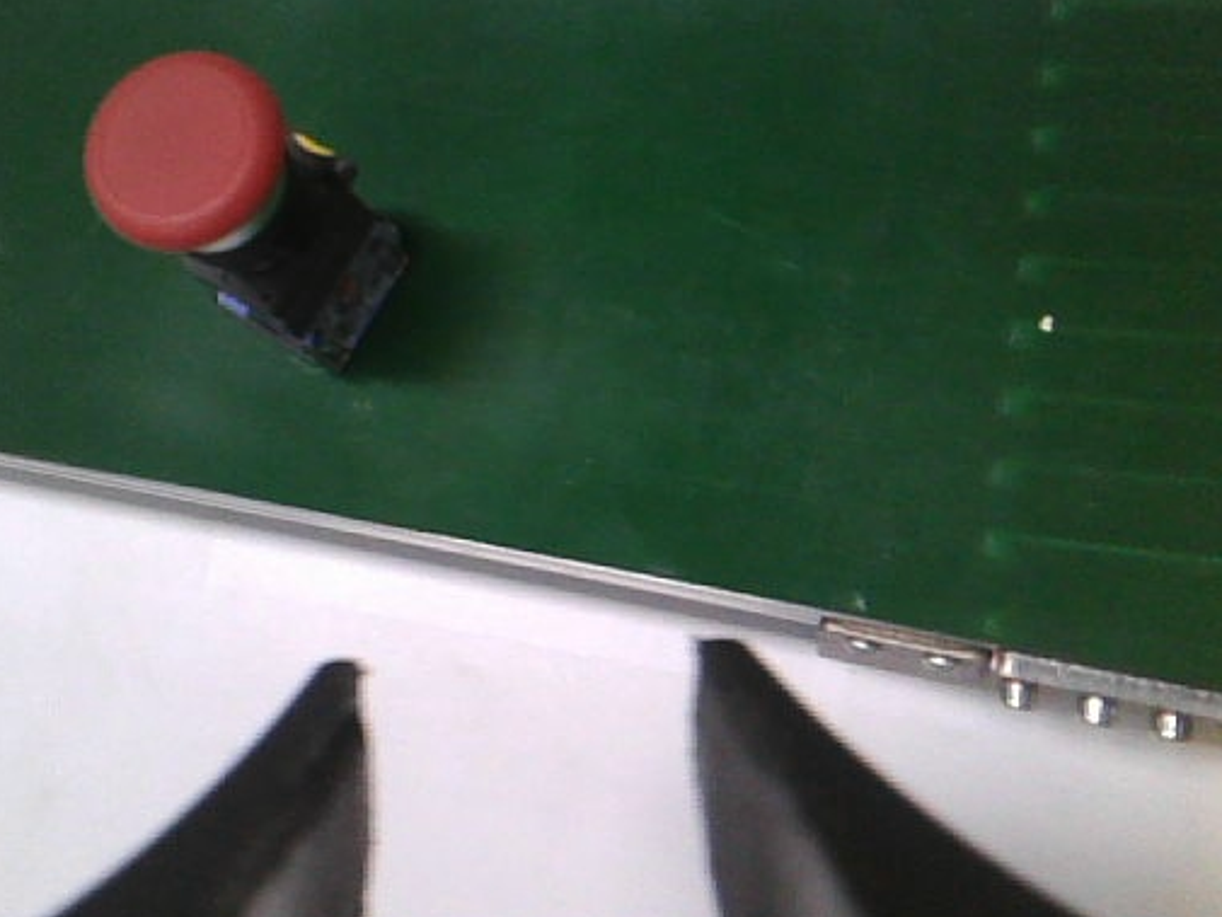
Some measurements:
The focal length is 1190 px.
[request] Could you tell me whether the red button would fit into a gap 20 mm wide? Reply YES or NO.
[reply] NO
[request] Give me the range from the camera to the red button.
[reply] Looks like 201 mm.
